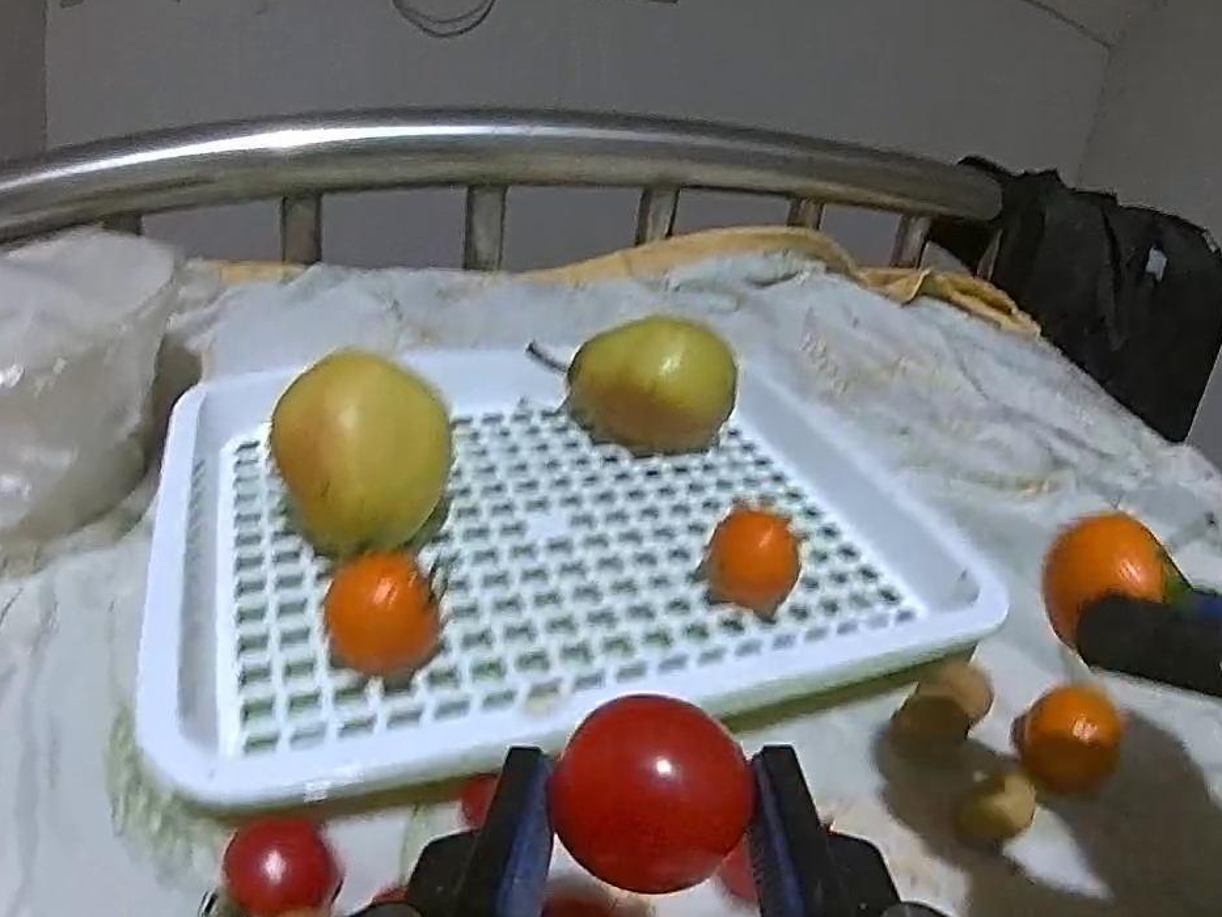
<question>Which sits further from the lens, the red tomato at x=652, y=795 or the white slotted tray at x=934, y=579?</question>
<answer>Measured from the camera, the farther of the white slotted tray at x=934, y=579 and the red tomato at x=652, y=795 is the white slotted tray.</answer>
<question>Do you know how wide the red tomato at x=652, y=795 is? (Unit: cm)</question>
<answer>The span of the red tomato at x=652, y=795 from edge to edge is 2.8 cm.</answer>
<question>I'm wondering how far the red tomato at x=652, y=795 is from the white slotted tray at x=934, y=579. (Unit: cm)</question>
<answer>The direct distance between the white slotted tray at x=934, y=579 and the red tomato at x=652, y=795 works out to 26.2 cm.</answer>
